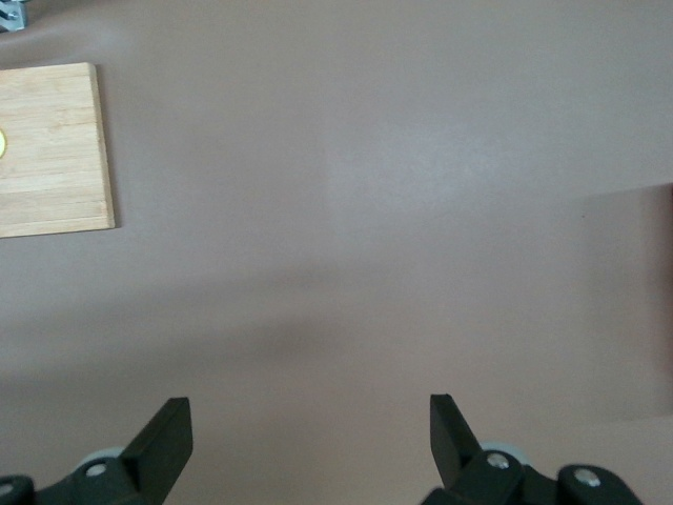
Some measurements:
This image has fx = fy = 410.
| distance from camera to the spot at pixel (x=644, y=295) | 22.7 in. |
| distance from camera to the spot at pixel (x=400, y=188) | 23.0 in. |
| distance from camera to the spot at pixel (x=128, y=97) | 23.5 in. |
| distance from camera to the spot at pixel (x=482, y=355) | 23.6 in. |
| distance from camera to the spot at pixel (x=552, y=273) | 22.9 in. |
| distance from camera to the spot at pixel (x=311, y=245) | 23.6 in. |
